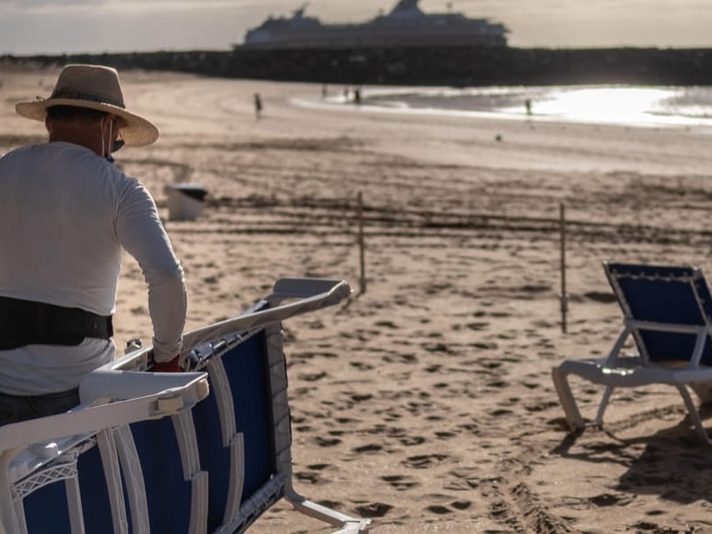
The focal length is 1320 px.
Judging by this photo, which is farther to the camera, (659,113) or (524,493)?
(659,113)

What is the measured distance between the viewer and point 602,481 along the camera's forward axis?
17.8 ft

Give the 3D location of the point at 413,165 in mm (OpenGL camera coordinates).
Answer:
(1043, 1837, -23927)

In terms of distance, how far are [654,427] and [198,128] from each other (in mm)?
31089

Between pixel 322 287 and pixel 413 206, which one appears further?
pixel 413 206

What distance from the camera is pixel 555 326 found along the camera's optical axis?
8726 mm

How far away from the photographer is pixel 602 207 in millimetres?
17084

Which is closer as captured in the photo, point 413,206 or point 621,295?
point 621,295

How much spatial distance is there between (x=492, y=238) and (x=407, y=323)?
188 inches

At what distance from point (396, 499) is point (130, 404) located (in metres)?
2.73

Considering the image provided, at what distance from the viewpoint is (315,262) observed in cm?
1197

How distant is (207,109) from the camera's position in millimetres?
50121

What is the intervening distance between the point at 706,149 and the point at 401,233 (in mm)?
18009

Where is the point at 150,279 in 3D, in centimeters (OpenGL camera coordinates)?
(-48, -3, -316)

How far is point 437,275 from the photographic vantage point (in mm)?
10955

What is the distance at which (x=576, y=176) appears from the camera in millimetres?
21659

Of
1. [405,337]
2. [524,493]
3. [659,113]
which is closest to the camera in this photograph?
[524,493]

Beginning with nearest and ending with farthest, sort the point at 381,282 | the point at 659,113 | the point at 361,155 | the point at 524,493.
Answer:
the point at 524,493 < the point at 381,282 < the point at 361,155 < the point at 659,113

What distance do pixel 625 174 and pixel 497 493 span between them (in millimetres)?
17639

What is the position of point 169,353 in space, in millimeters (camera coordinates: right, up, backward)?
(-452, -212, -3249)

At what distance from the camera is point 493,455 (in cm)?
580

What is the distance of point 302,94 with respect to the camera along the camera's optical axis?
72.0 meters

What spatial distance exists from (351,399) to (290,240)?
686 centimetres
